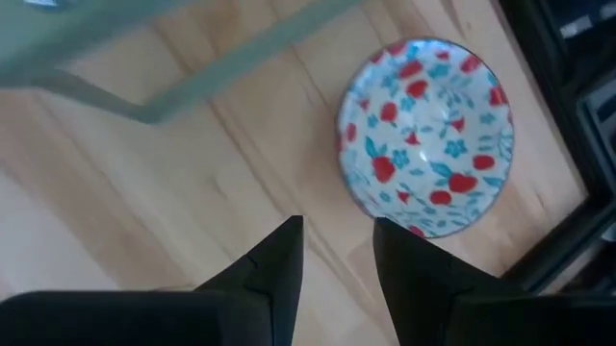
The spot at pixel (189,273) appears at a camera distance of 20.8 centimeters.
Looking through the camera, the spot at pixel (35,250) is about 18.5 centimeters away.
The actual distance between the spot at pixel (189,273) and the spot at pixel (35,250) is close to 8.9 centimeters.
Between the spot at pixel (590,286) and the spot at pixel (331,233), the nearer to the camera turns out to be the spot at pixel (331,233).
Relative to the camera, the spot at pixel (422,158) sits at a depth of 23.7 centimeters.
